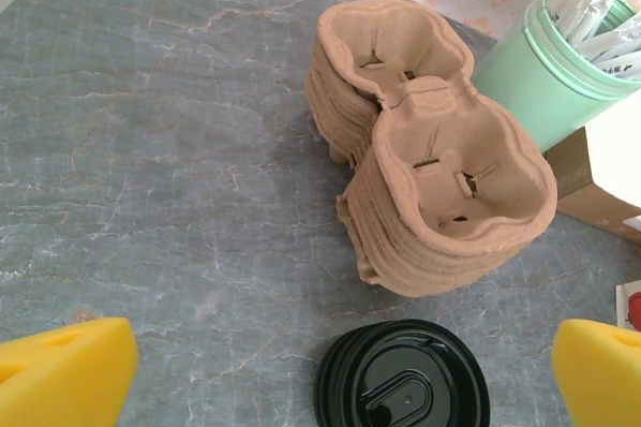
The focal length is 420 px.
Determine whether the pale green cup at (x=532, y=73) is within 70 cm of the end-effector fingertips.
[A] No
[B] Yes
B
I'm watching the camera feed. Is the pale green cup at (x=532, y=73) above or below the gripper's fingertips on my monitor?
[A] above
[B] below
A
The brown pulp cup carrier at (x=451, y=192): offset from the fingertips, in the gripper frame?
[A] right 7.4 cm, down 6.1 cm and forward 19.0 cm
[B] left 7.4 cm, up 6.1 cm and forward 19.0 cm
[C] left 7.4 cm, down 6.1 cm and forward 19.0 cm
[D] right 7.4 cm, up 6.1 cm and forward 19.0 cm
A
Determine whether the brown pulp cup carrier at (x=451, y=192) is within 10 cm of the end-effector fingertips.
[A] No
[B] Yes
A
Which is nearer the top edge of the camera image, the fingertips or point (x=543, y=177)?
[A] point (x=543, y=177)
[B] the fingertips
A
